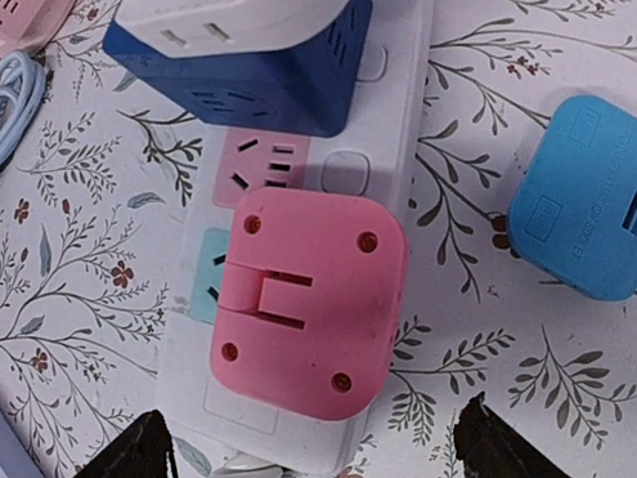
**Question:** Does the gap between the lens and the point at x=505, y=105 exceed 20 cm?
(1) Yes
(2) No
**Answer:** 2

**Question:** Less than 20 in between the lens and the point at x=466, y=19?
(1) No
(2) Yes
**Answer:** 2

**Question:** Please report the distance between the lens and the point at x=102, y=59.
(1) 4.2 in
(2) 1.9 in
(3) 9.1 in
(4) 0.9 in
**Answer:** 3

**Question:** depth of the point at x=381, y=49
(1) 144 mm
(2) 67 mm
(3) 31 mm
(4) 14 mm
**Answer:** 1

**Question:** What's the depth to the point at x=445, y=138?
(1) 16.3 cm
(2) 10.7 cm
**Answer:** 1

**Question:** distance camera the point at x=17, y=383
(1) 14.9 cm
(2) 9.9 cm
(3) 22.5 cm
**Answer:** 3

